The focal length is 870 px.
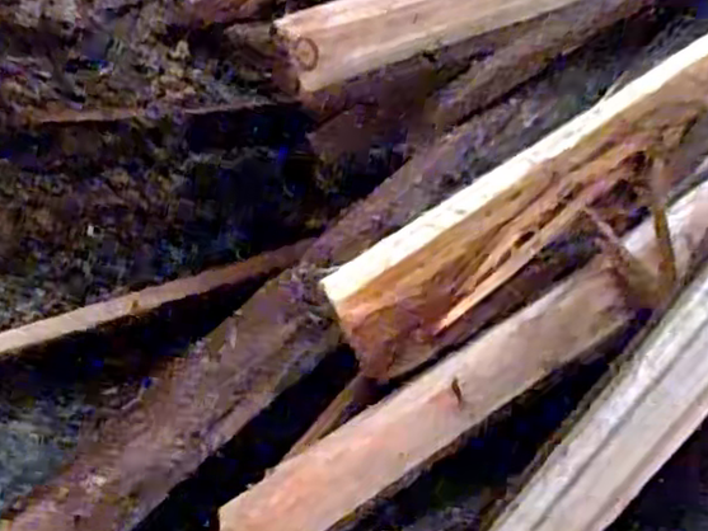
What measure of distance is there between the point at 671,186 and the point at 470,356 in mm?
69

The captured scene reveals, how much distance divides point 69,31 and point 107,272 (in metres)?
0.12

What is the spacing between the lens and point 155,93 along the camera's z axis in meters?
0.40

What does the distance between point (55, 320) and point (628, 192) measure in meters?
0.22

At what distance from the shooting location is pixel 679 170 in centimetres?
23.6

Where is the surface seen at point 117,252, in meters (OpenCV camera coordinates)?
(-0.103, -0.006, 0.369)

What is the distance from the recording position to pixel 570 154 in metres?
0.23

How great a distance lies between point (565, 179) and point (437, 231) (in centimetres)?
3.5

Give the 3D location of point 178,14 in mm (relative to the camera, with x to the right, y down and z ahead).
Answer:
(-85, -121, 410)

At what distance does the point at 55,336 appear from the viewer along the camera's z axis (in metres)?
0.34

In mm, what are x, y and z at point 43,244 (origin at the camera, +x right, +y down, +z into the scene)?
(-135, -9, 368)

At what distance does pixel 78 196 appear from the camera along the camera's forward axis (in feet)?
1.24

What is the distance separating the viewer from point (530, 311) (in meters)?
0.23

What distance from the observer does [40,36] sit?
1.302 feet

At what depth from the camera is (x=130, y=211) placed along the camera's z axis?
375mm

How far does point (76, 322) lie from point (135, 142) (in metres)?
0.09

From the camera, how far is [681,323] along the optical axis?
18.4 cm
